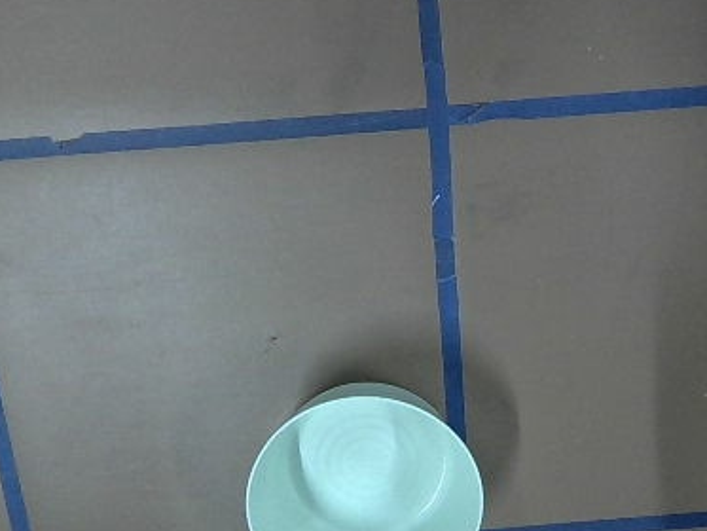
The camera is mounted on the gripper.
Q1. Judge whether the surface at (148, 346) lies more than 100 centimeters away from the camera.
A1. nope

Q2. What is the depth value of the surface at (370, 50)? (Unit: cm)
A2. approximately 43 centimeters

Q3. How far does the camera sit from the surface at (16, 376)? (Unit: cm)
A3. approximately 48 centimeters

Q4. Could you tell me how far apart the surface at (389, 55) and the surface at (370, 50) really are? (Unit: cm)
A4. approximately 1 centimeter

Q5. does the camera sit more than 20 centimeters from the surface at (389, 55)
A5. yep

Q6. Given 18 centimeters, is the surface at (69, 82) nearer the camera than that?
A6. nope

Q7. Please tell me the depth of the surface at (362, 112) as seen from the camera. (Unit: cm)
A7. approximately 43 centimeters

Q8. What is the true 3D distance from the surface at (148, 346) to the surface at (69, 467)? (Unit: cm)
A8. approximately 9 centimeters

